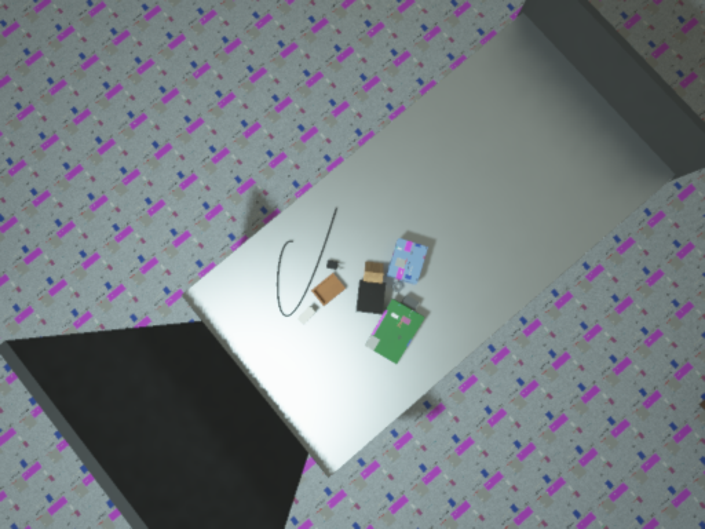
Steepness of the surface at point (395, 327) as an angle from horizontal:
12 degrees
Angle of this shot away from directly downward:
5 degrees
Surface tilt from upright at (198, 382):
0 degrees
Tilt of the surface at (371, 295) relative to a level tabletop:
0 degrees
